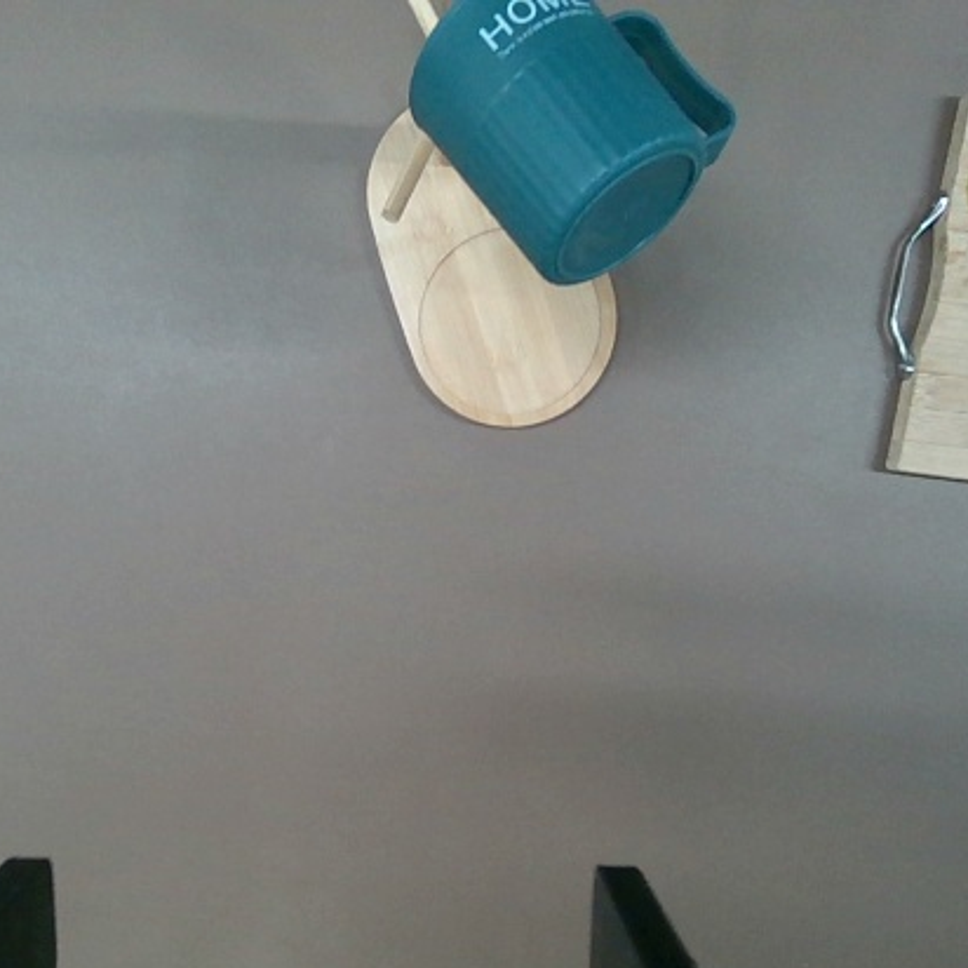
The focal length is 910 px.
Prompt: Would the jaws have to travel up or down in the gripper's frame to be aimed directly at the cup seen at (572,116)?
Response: Move up.

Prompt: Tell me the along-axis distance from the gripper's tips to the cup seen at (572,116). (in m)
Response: The cup seen at (572,116) is 0.18 metres ahead.

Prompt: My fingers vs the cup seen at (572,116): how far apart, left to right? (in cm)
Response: Estimate: 8 centimetres right.

